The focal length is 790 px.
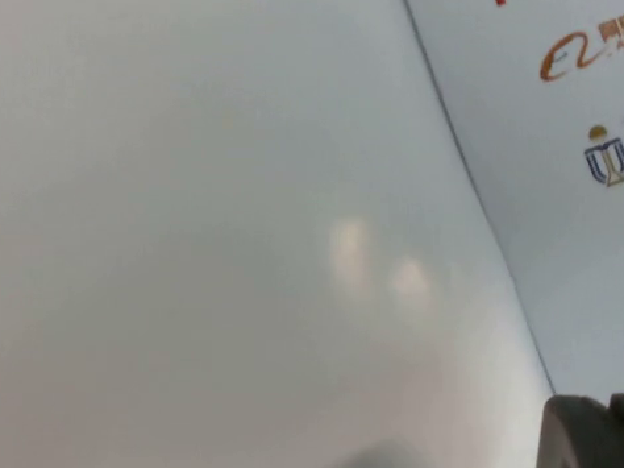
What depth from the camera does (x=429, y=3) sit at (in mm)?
154

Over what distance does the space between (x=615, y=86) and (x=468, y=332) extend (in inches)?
2.14

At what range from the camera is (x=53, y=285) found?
132mm

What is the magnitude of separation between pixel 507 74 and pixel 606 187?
2.9 centimetres

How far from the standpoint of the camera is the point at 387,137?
0.152 m

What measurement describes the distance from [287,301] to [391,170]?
0.032 m

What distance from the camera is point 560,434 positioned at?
10.3 cm

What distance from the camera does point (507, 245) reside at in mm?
154

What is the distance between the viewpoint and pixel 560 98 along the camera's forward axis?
154 mm

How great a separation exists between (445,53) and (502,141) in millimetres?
20

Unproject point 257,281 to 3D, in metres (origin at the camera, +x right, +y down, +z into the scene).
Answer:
(-0.010, 0.009, 0.142)

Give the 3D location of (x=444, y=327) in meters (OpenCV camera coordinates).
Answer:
(0.025, 0.018, 0.150)

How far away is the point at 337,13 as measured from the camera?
152 millimetres

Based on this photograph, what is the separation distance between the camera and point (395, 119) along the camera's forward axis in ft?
0.501

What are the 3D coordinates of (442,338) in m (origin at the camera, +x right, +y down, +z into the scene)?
(0.025, 0.020, 0.150)

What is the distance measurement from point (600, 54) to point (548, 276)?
43 millimetres

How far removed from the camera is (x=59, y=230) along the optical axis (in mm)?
134
